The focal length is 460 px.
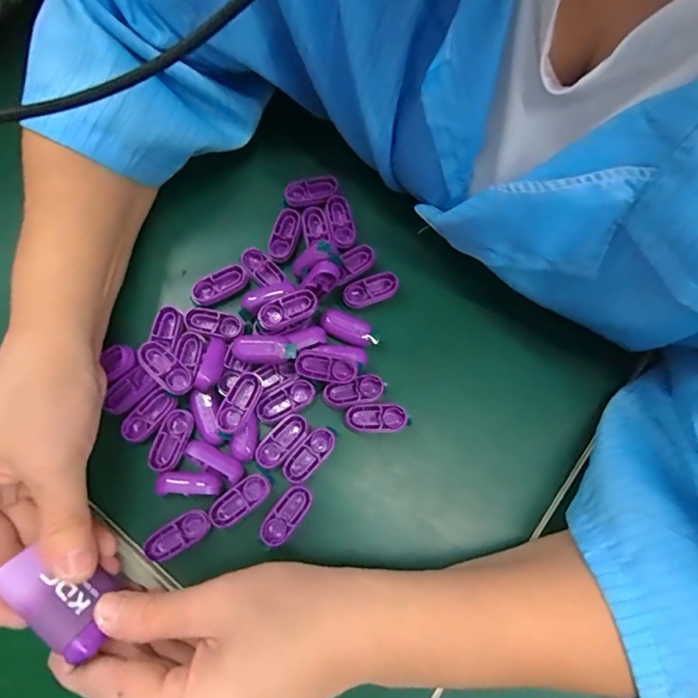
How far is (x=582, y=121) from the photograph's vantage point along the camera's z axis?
7.60 inches

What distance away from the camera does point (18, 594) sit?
186 mm

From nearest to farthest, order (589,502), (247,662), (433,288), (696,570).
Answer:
1. (247,662)
2. (696,570)
3. (589,502)
4. (433,288)

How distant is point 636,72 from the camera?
177 mm

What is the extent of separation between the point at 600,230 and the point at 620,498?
0.408 feet

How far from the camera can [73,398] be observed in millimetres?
209

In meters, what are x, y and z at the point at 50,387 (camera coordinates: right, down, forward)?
(-0.131, 0.017, 0.203)

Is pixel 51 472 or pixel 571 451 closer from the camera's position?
pixel 51 472

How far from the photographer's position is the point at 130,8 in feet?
0.75

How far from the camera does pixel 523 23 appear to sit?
181mm

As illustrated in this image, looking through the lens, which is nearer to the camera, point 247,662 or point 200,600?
point 247,662

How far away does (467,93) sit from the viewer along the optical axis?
0.645 ft

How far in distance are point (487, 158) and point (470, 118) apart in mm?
22

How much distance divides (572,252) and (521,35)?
89 mm

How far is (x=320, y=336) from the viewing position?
267 mm

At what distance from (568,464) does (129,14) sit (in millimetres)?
332

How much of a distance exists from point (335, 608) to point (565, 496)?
141 millimetres

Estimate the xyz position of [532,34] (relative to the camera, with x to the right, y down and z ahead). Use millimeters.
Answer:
(73, -125, 184)

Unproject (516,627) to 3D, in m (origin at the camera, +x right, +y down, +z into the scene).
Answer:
(0.070, 0.116, 0.193)

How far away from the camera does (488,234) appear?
0.697ft

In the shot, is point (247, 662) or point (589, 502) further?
point (589, 502)

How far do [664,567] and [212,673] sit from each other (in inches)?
7.25

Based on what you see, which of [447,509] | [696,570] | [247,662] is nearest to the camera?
[247,662]
